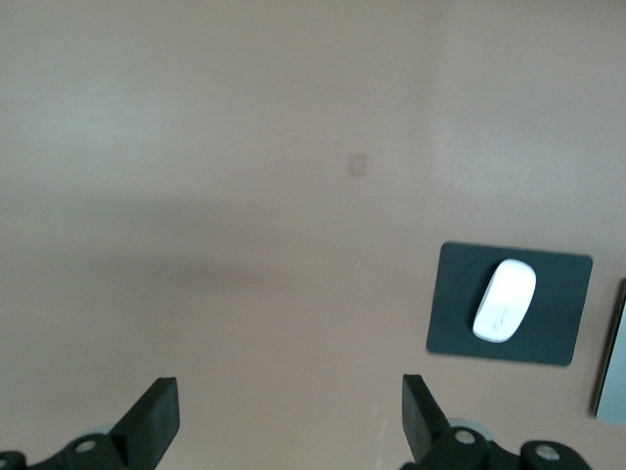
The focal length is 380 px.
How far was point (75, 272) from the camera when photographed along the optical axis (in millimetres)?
527

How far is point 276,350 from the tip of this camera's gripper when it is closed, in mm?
390

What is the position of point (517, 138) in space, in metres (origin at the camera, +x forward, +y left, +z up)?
(0.483, -0.259, 0.129)

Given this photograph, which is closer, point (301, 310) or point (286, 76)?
point (286, 76)

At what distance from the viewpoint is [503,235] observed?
0.505m

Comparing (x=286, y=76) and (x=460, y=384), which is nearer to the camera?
(x=286, y=76)

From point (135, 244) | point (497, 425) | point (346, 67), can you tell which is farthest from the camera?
point (497, 425)

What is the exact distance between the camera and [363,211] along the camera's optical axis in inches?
19.83

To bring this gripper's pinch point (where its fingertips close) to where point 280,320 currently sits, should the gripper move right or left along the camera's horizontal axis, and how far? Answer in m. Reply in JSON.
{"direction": "left", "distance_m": 0.040}

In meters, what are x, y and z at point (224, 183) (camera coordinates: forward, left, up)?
(0.501, 0.121, 0.074)

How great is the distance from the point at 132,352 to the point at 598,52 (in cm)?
73.4

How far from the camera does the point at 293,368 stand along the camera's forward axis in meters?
0.544

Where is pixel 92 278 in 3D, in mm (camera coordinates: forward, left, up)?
(528, 314, -55)

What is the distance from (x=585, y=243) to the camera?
1.654 feet

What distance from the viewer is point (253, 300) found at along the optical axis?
0.528 meters

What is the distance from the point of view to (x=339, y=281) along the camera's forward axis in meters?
0.521

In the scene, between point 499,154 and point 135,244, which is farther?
point 135,244

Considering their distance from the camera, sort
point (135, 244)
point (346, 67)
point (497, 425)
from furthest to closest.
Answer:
point (497, 425), point (135, 244), point (346, 67)

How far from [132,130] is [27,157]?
149mm

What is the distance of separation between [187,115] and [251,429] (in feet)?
1.495

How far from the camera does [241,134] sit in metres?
0.490

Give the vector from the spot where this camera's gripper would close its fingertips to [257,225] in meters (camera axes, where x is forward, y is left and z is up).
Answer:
(0.346, 0.068, 0.080)

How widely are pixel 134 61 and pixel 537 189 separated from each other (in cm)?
54.5

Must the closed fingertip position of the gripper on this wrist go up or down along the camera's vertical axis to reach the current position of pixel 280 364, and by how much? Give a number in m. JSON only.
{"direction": "down", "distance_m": 0.118}

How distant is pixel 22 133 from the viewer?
0.496 m

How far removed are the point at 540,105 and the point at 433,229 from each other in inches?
8.02

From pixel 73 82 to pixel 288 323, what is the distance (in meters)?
0.423
